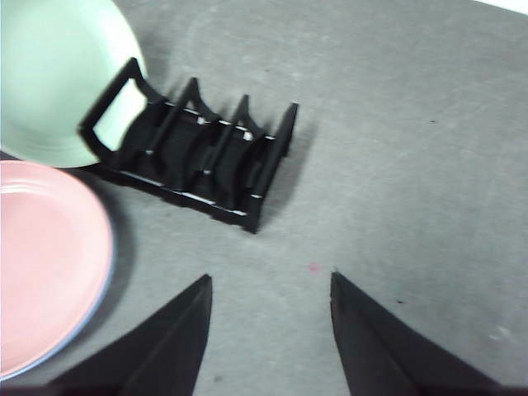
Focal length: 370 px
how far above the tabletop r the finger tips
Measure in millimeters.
238 mm
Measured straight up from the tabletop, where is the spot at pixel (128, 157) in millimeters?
20 mm
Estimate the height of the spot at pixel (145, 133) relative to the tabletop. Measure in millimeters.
19 mm
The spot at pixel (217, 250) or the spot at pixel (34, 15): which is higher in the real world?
The spot at pixel (34, 15)
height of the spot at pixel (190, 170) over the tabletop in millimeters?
20 mm
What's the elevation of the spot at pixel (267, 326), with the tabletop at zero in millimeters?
0 mm
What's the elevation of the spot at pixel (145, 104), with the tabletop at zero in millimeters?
28 mm
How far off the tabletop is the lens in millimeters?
361 mm
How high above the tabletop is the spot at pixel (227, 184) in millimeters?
28 mm
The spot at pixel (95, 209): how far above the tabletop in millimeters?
30 mm
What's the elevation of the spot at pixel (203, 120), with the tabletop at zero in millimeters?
23 mm
